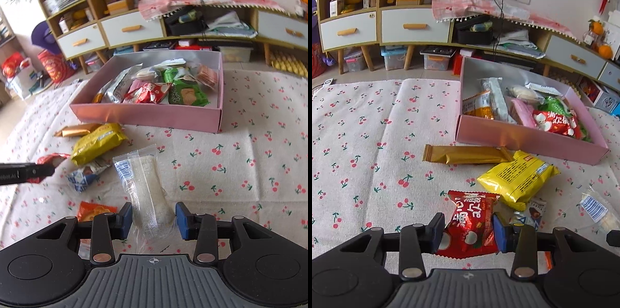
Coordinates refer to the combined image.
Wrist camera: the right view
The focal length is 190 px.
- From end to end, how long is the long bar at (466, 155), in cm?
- 10.8 cm.
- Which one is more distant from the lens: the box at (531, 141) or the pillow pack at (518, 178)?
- The box.
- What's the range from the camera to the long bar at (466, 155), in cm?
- 21.7 cm.
